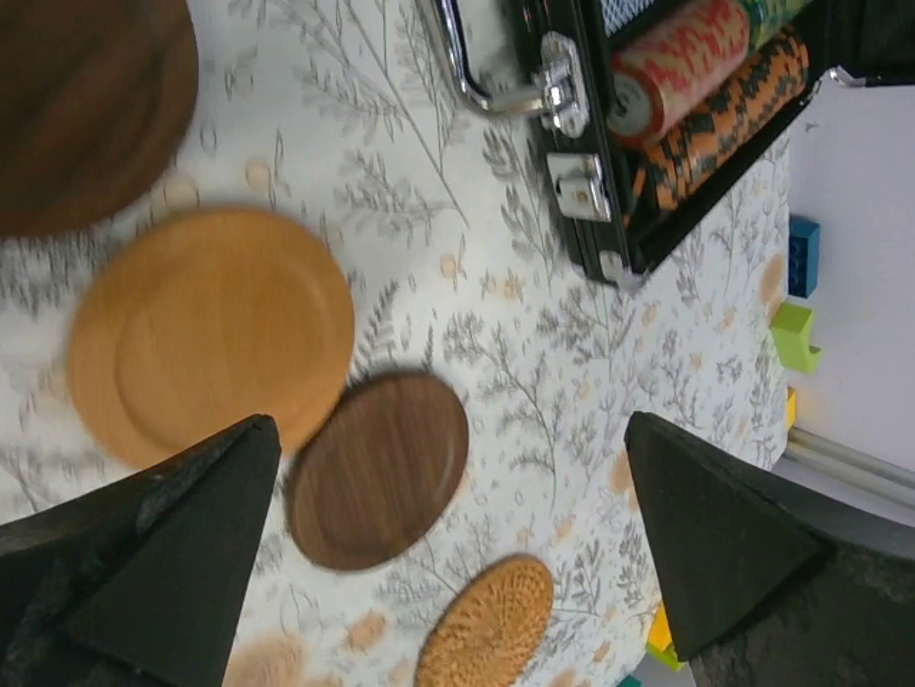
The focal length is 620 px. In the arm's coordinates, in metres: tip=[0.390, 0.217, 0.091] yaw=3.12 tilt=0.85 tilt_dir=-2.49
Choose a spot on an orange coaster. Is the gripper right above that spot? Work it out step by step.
Orange coaster: pixel (210, 337)
Going straight down, the gripper lands at: (290, 337)
Gap right in the picture: about -0.025 m
Gap up in the picture: about 0.006 m
Picture right, in the arm's axes = (cos(yaw), sin(yaw)) = (cos(3.12), sin(3.12)) = (-1.000, 0.022)
Picture up, in the arm's axes = (-sin(yaw), cos(yaw)) = (-0.022, -1.000)
Move = gap right * picture right + gap up * picture up = -0.025 * (-1.000, 0.022) + 0.006 * (-0.022, -1.000) = (0.025, -0.007) m
New position = tip + move = (0.390, 0.217) + (0.025, -0.007) = (0.415, 0.210) m
Distance to move = sqrt(0.025^2 + (-0.007)^2) = 0.026 m
Lined up (within 0.02 m)? 0.026 >= 0.02, so no
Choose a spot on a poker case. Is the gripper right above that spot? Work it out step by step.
Poker case: pixel (879, 42)
Going straight down, the gripper lands at: (290, 337)
Gap right in the picture: about 0.343 m
Gap up in the picture: about 0.102 m
Picture right, in the arm's axes = (cos(yaw), sin(yaw)) = (cos(3.12), sin(3.12)) = (-1.000, 0.022)
Picture up, in the arm's axes = (-sin(yaw), cos(yaw)) = (-0.022, -1.000)
Move = gap right * picture right + gap up * picture up = 0.343 * (-1.000, 0.022) + 0.102 * (-0.022, -1.000) = (-0.345, -0.094) m
New position = tip + move = (0.390, 0.217) + (-0.345, -0.094) = (0.045, 0.123) m
Distance to move = sqrt((-0.345)^2 + (-0.094)^2) = 0.358 m
Lined up (within 0.02 m)? 0.358 >= 0.02, so no
